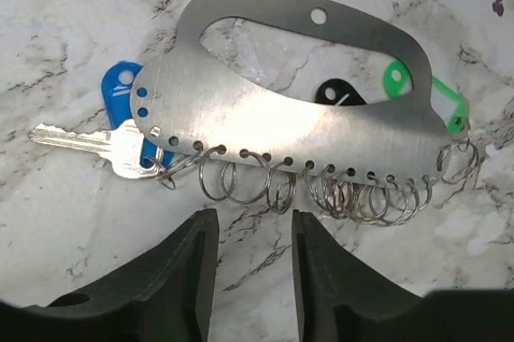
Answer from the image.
Q1. To centre the blue-headed key seen at <117, 80> by extending the frame, which side should I extend, right or left?
A1. left

Q2. Hooking the bare silver key blade seen at <120, 144> and towing it leftward across the picture would take it which way, away from the centre or toward the centre?
A2. away from the centre

